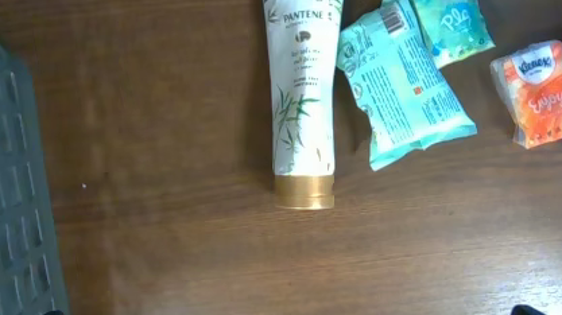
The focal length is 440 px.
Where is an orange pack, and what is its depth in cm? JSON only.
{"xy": [531, 74], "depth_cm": 33.7}
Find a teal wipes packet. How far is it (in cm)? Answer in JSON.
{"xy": [406, 98], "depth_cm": 32.8}
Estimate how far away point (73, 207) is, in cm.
38.0
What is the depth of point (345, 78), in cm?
36.4
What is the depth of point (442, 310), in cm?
39.7
